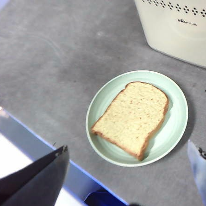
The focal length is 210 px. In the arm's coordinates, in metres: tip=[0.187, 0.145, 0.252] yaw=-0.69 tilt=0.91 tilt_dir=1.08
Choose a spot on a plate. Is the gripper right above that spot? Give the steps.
Plate: pixel (175, 120)
Where the gripper would land: (165, 198)
Error right in the picture ≈ 0.030 m
Error up in the picture ≈ 0.132 m
Picture right, in the arm's axes = (cos(yaw), sin(yaw)) = (cos(-0.69), sin(-0.69)) = (0.771, -0.637)
Picture up, in the arm's axes = (-sin(yaw), cos(yaw)) = (0.637, 0.771)
Move = error right × picture right + error up × picture up = 0.030 × (0.771, -0.637) + 0.132 × (0.637, 0.771) = (0.107, 0.083) m
Goal = tip + move = (0.187, 0.145) + (0.107, 0.083) = (0.294, 0.228) m
Distance to move = √(0.107² + 0.083²) = 0.135 m
Lined up (within 0.02 m)? 0.135 ≥ 0.02, so no
